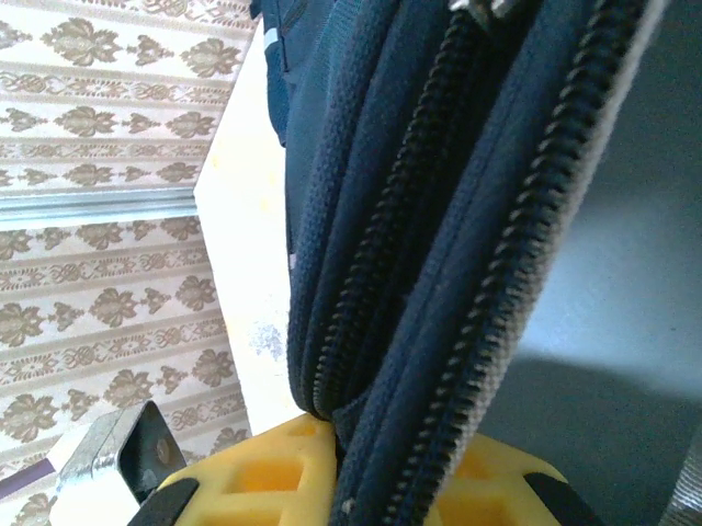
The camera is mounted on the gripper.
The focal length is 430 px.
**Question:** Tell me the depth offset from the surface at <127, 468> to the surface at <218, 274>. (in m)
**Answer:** 0.557 m

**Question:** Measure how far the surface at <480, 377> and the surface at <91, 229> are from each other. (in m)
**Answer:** 0.840 m

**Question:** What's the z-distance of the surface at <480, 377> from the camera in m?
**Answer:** 0.047 m

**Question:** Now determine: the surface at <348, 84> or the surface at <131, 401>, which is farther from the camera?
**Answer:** The surface at <131, 401>

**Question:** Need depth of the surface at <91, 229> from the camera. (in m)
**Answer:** 0.739 m

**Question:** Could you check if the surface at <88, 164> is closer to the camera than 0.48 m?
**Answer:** No

